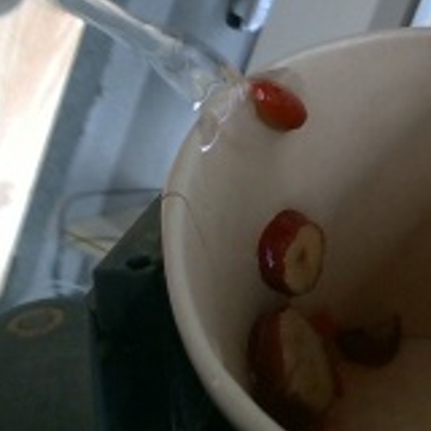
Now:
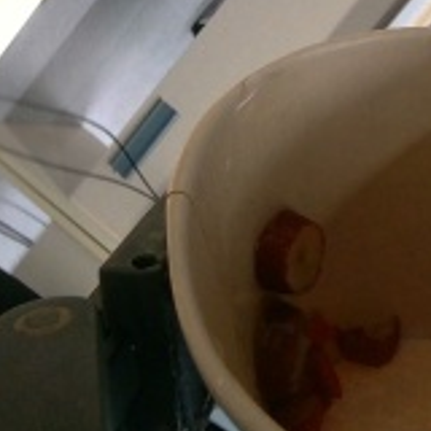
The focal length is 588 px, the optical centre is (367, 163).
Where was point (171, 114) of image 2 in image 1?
hidden
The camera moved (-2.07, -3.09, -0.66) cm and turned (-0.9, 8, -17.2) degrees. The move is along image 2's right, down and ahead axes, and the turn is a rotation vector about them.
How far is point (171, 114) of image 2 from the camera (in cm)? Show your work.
Same point in image 1: hidden, so can't triangulate
Estimated depth ≈ 144.1 cm
